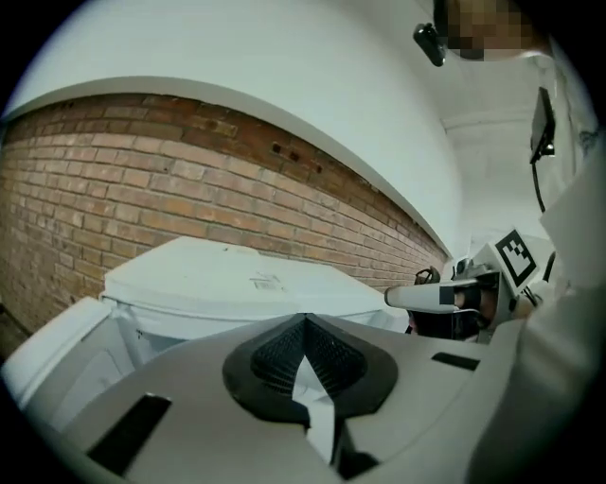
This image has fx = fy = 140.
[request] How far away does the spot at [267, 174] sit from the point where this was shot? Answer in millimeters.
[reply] 478 mm
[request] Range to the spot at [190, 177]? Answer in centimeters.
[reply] 36.4 cm
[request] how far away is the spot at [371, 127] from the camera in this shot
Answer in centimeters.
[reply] 48.0 cm
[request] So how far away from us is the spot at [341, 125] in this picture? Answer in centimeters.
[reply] 41.6 cm
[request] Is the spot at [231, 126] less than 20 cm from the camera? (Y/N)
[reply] N
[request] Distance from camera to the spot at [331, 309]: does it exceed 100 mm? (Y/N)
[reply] Y
